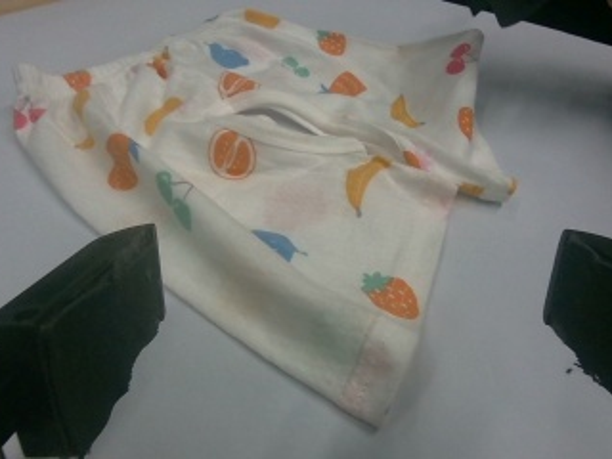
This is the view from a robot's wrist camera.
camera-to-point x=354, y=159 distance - 23.5 cm
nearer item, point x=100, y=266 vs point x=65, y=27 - Point x=100, y=266
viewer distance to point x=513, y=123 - 29.6 cm
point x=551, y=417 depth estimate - 14.9 cm
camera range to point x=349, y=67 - 33.3 cm
